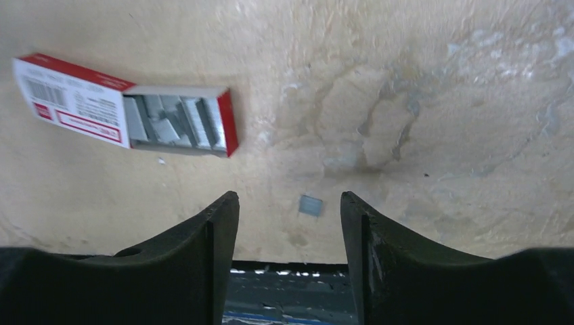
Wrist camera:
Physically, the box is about 0.131 metres in length.
